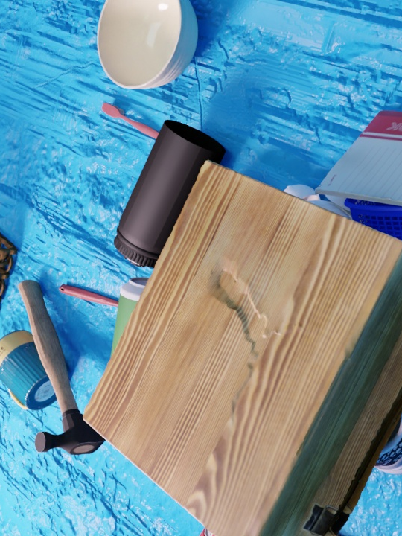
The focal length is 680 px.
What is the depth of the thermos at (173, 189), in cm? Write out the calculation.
Opposite edges: (198, 130), (132, 262)
Real size parallel to the image plane ≈ 19.4 cm
Apparent size = sqrt((198 - 132)^2 + (262 - 130)^2) = 148 px
Distance = focal length * real size / apparent size = 680 * 19.4 / 148 = 89.1 cm
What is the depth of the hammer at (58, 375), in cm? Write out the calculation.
Opposite edges: (20, 282), (91, 453)
Real size parallel to the image plane ≈ 27.8 cm
Apparent size = sqrt((91 - 20)^2 + (453 - 282)^2) = 185 px
Distance = focal length * real size / apparent size = 680 * 27.8 / 185 = 102.2 cm
